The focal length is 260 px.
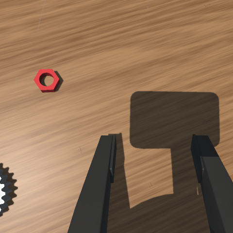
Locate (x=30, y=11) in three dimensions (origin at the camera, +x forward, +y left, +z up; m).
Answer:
(0.170, 0.055, 0.067)

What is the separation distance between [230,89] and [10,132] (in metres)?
0.147

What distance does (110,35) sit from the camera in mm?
173

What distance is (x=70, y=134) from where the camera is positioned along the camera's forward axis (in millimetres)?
162

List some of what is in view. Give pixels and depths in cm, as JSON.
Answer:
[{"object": "nut", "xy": [44, 73], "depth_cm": 16.1}]

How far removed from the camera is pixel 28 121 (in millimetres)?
161

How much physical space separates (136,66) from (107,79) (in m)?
0.021

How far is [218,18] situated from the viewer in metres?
0.184

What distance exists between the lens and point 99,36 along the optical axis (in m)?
0.172

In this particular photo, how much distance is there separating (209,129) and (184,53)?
0.055 metres

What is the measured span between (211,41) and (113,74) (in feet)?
0.247

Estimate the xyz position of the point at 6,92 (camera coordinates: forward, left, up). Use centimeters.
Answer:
(16.2, 6.6, 1.5)

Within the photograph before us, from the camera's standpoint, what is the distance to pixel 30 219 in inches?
6.03

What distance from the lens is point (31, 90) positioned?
0.163 m

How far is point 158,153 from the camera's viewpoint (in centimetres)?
16.6
